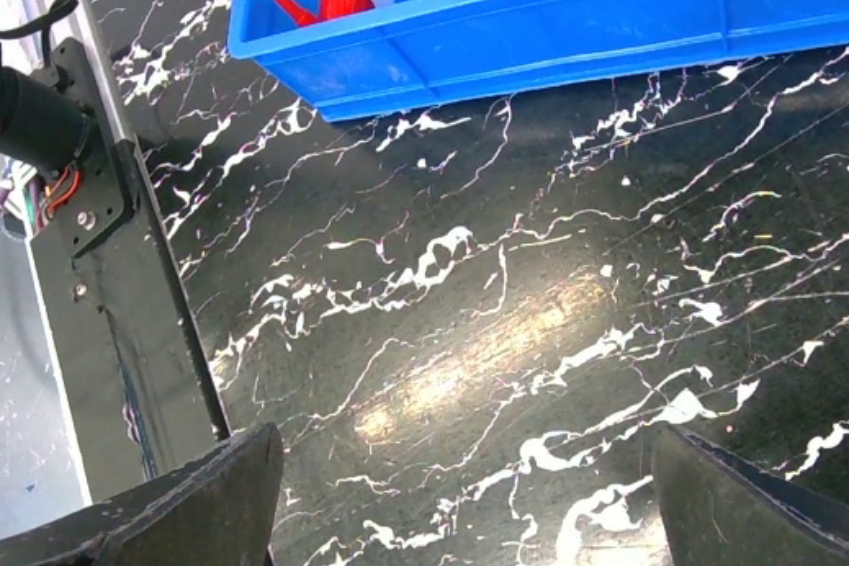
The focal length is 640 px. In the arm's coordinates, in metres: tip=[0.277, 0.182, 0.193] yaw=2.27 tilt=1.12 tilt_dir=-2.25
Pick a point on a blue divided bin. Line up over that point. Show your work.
Blue divided bin: pixel (584, 17)
Where the gripper would land: (610, 466)
Error right in the picture ≈ 0.010 m (measured in the arm's xy plane; from this camera angle, the point appears left of the landing spot)
Error up in the picture ≈ 0.208 m
Picture right, in the arm's axes = (cos(yaw), sin(yaw)) = (cos(2.27), sin(2.27)) = (-0.644, 0.765)
Picture up, in the arm's axes = (-sin(yaw), cos(yaw)) = (-0.765, -0.644)
Move = error right × picture right + error up × picture up = 0.010 × (-0.644, 0.765) + 0.208 × (-0.765, -0.644) = (-0.166, -0.126) m
Goal = tip + move = (0.277, 0.182) + (-0.166, -0.126) = (0.111, 0.056) m
Length of the move = √((-0.166)² + (-0.126)²) = 0.208 m
Lined up to begin with (within 0.02 m)? 0.208 ≥ 0.02, so no
